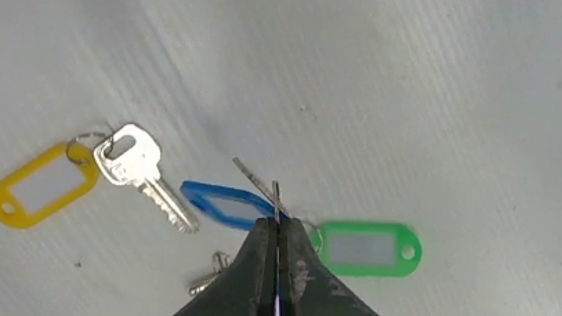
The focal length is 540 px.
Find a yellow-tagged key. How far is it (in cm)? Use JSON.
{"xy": [51, 181], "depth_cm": 21.5}
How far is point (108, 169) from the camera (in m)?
0.214
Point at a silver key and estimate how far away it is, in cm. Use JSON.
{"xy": [134, 167], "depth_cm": 21.5}
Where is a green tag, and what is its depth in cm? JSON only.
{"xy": [352, 247], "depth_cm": 23.4}
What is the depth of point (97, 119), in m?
0.209
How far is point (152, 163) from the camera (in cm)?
21.6
